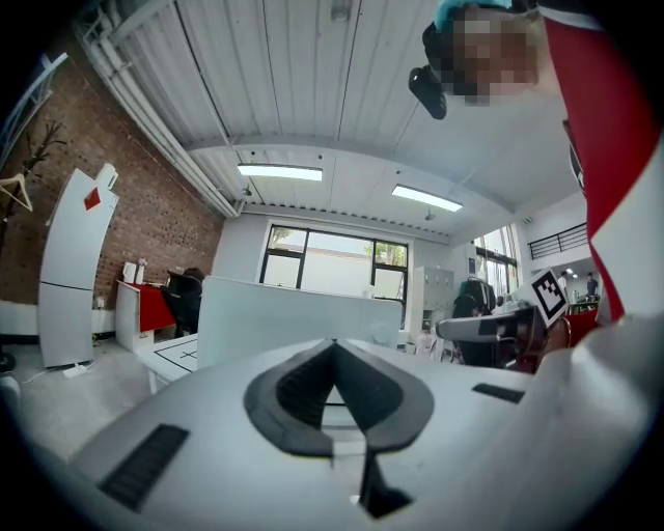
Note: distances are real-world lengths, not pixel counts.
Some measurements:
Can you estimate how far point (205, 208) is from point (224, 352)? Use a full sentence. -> Measured point to point, point (224, 352) and point (205, 208) are 10.9 ft apart.
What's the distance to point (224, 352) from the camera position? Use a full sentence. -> The distance between the lens and point (224, 352) is 0.9 ft.
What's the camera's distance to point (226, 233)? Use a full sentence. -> The range from the camera to point (226, 233) is 10.2 ft.
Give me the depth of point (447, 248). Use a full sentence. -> The camera sees point (447, 248) at a depth of 12.0 ft.
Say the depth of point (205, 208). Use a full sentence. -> Point (205, 208) lies at roughly 8.0 ft from the camera.
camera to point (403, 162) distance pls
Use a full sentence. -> The camera sees point (403, 162) at a depth of 5.3 ft.
